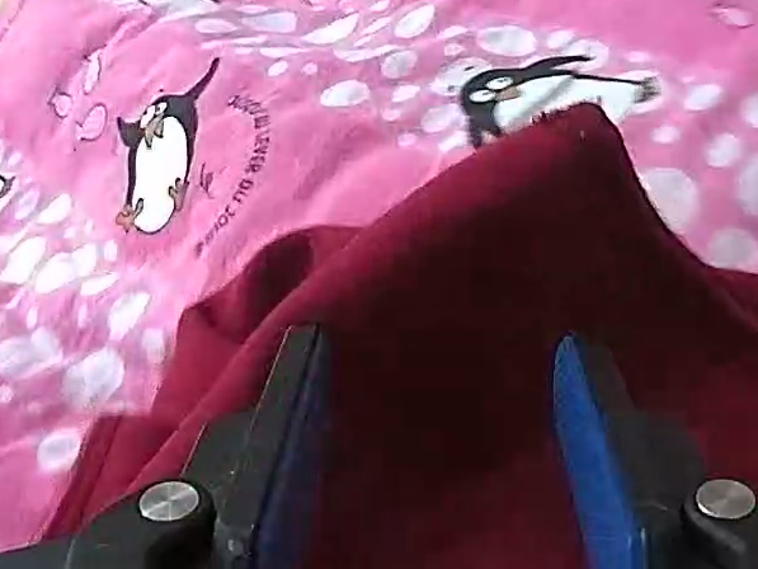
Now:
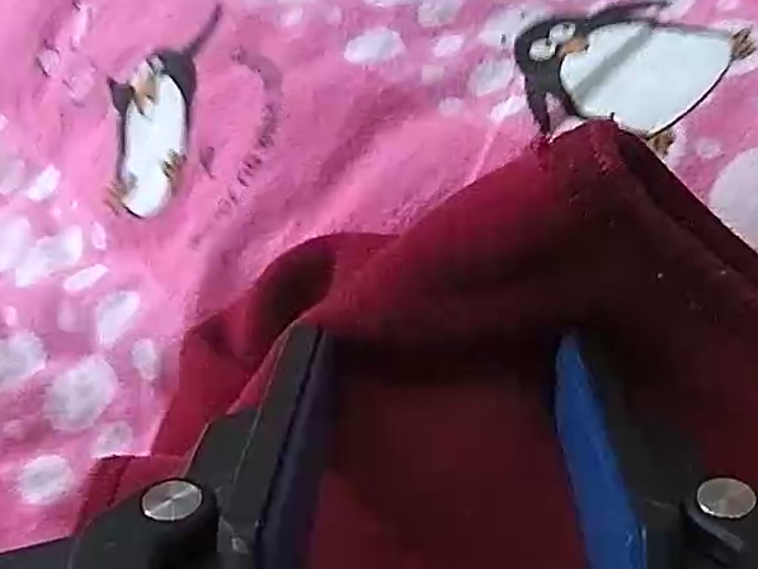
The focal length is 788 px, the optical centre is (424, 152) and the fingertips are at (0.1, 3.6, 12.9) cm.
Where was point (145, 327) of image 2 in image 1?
[152, 319]
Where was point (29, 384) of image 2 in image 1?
[48, 371]
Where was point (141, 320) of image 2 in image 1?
[149, 315]
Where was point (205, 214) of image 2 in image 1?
[205, 226]
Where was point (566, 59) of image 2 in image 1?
[501, 103]
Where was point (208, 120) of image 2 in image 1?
[207, 152]
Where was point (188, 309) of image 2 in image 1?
[190, 301]
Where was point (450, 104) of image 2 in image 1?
[406, 138]
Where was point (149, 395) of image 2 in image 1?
[155, 374]
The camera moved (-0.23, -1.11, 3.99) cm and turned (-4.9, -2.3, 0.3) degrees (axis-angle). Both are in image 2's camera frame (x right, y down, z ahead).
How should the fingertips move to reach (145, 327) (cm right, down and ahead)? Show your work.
In image 1: (152, 319)
Lens distortion: noticeable, but triangulation still works here
Corrected for the turn = (152, 319) rotated by (4.9, 2.3, -0.3) degrees = (191, 249)
Disparity in y = 249 - 327 = -78 px
Pixels from centre = 249 - 152 = 97 px
Depth = (focal length * move down - pixels from centre * move ahead) / disparity = (788 * (-1.11) - 97 * 3.99) / (-78) = (-874.68 - 387.03) / (-78) = -1261.71 / (-78) = 16.2 cm
Right of the camera ≈ -6.1 cm
Down from the camera ≈ 3.8 cm
From the fingertips = (right, down, depth) - fingertips = (-6.1, 3.8, 16.2) - (0.1, 3.6, 12.9) = (-6.2, 0.2, 3.3) cm
Between the fingers? no
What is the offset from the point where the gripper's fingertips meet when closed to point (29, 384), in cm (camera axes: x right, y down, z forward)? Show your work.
In image 1: (48, 371)
Lens distortion: noticeable, but triangulation still works here
Corrected for the turn = (48, 371) rotated by (4.9, 2.3, -0.3) degrees = (94, 299)
Disparity in y = 299 - 384 = -85 px
Pixels from centre = 299 - 152 = 147 px
Depth = (focal length * move down - pixels from centre * move ahead) / disparity = (788 * (-1.11) - 147 * 3.99) / (-85) = (-874.68 - 586.53) / (-85) = -1461.21 / (-85) = 17.2 cm
Right of the camera ≈ -9.8 cm
Down from the camera ≈ 5.8 cm
From the fingertips = (right, down, depth) - fingertips = (-9.8, 5.8, 17.2) - (0.1, 3.6, 12.9) = (-9.9, 2.2, 4.3) cm
Between the fingers? no
